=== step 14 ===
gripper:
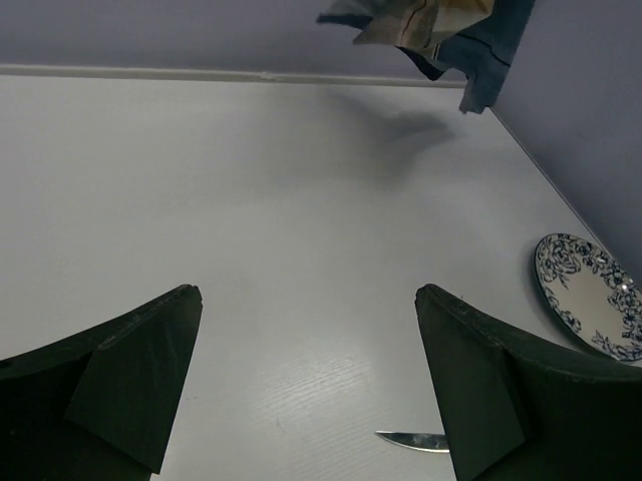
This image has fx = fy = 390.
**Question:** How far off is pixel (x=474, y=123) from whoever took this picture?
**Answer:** 80.1 centimeters

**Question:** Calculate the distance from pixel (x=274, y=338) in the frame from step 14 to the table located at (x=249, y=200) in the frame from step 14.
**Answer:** 18.0 centimeters

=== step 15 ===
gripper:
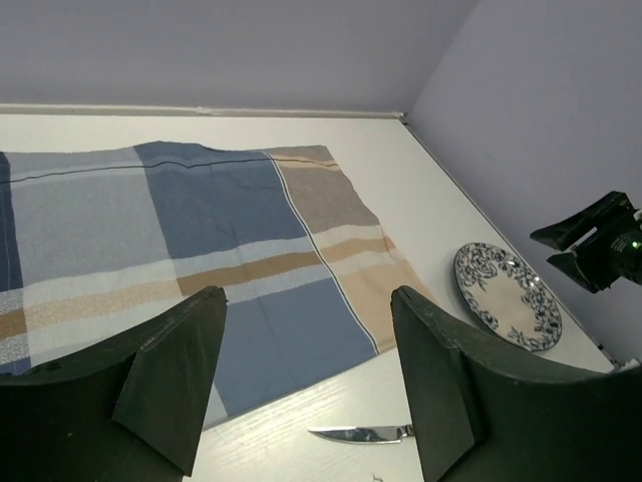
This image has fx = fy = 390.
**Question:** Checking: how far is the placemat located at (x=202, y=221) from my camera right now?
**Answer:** 53.8 centimeters

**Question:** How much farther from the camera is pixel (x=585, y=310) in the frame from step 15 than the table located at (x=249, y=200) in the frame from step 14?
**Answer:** 26.7 centimeters

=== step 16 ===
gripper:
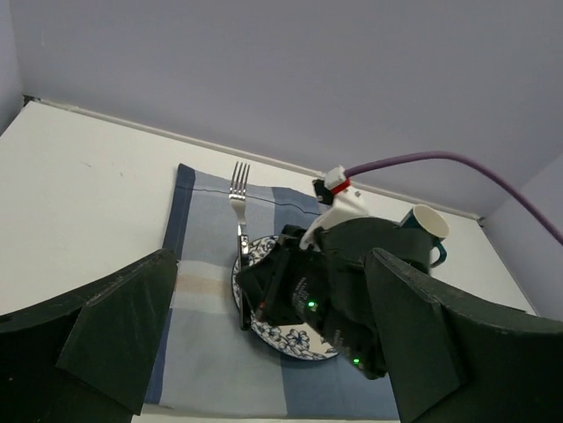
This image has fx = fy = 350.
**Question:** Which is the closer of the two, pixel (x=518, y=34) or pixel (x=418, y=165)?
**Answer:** pixel (x=518, y=34)

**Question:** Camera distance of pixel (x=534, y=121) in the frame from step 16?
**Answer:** 78.5 centimeters

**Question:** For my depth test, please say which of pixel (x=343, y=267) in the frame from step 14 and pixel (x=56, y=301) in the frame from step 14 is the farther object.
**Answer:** pixel (x=343, y=267) in the frame from step 14

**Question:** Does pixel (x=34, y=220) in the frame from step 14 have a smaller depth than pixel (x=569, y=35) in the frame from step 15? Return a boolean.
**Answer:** true

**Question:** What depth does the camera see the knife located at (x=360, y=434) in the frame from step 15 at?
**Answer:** 44.2 centimeters

